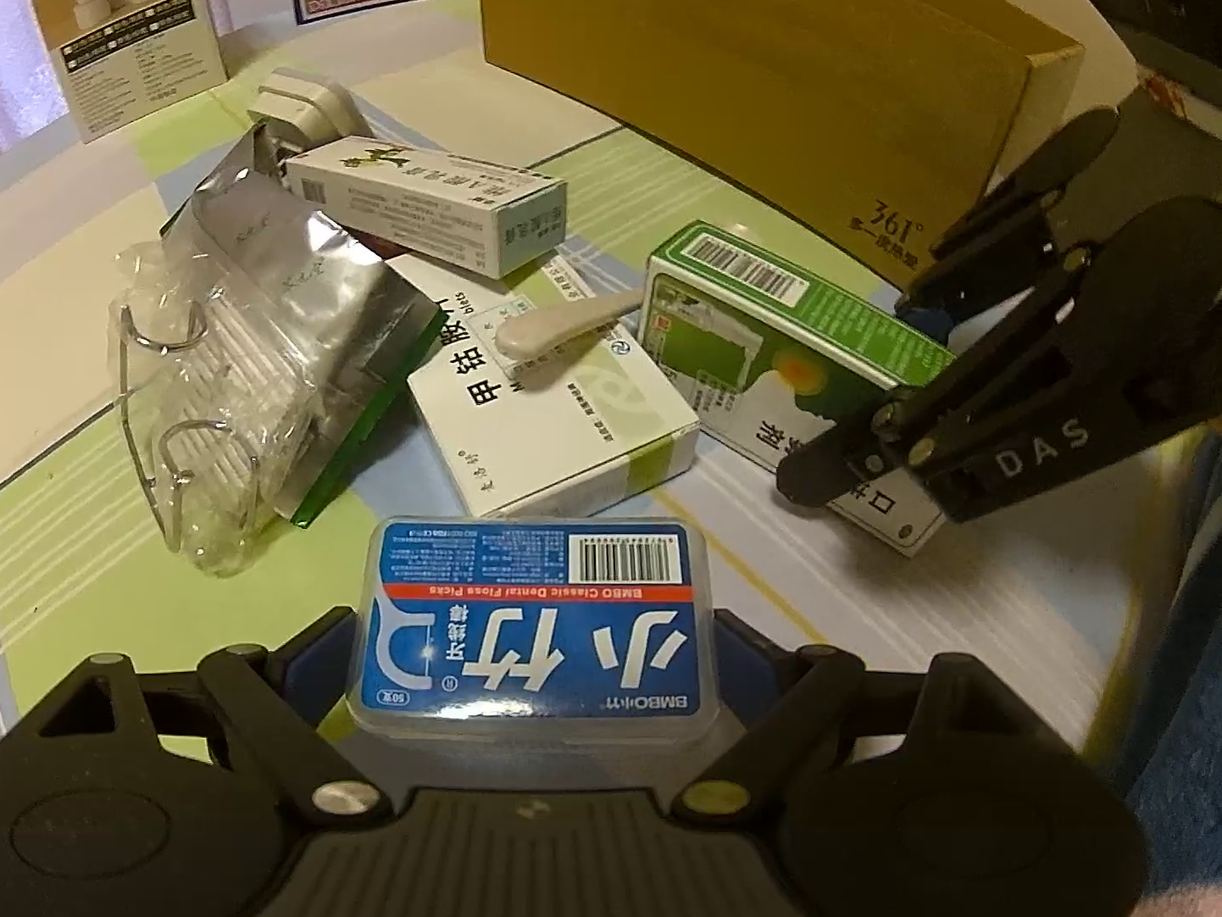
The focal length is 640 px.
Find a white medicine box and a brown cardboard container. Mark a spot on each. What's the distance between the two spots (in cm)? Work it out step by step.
White medicine box: at (544, 399), depth ≈ 18.4 cm
Brown cardboard container: at (758, 79), depth ≈ 23.7 cm
Gap across the image ≈ 18.5 cm
Depth gap = 23.7 − 18.4 = 5.3 cm
Straight-line distance = √(gap across the image² + depth gap²) = √(18.5² + 5.3²) = 19.2 cm
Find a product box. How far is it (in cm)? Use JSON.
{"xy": [130, 27], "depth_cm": 30.7}
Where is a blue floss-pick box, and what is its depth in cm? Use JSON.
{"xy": [530, 609], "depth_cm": 13.5}
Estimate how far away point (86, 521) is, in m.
0.194
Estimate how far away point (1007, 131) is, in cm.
16.3
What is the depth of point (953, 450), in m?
0.108
